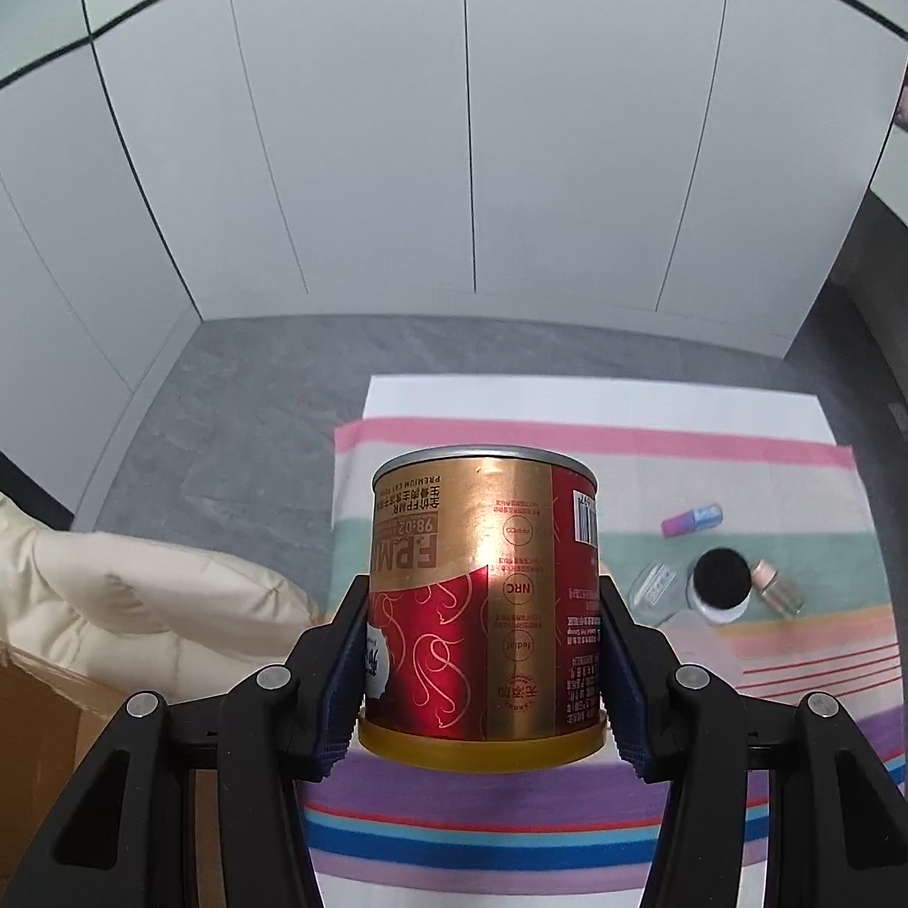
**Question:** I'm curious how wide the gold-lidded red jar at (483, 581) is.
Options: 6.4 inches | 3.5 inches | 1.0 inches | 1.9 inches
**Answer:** 1.9 inches

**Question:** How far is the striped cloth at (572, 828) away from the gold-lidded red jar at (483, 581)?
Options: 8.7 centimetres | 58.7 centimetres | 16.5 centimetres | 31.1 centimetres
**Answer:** 31.1 centimetres

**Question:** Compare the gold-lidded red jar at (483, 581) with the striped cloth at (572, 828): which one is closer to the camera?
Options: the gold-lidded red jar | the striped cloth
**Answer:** the gold-lidded red jar

